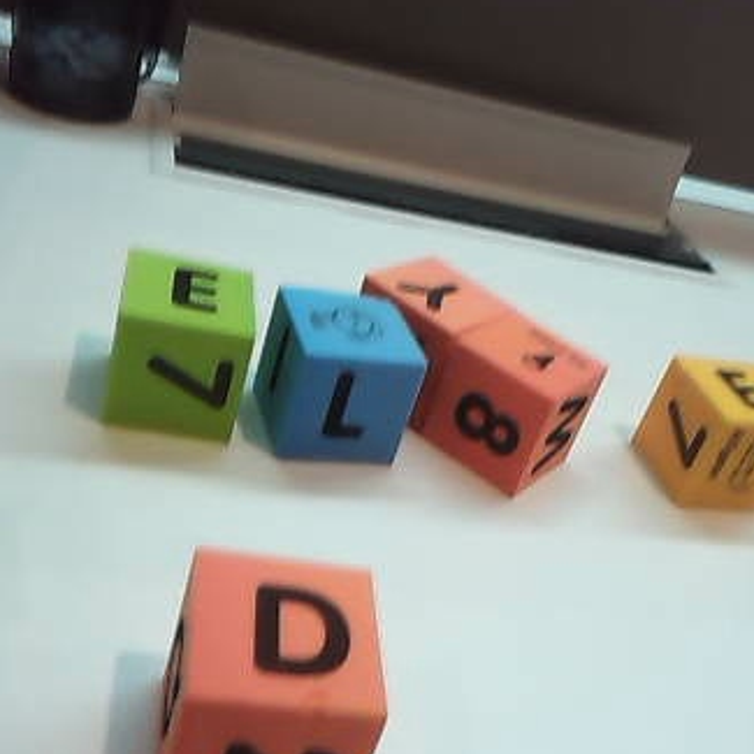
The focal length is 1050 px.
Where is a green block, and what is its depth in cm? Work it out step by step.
Position in the image: (186, 342)
Endpoints: (165, 433), (198, 262)
Size in the image = √((198 − 165)² + (433 − 262)²) = 174 px
Real size ≈ 6.9 cm
Distance from the camera = focal length × real size ÷ size in the image = 1050 × 6.9 ÷ 174 = 41.6 cm
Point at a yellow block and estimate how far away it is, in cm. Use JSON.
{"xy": [722, 432], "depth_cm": 44.9}
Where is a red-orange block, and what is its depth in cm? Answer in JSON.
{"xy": [272, 683], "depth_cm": 25.5}
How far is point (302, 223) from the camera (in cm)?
60.6
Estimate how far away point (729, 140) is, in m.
0.812
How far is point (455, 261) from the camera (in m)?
0.626
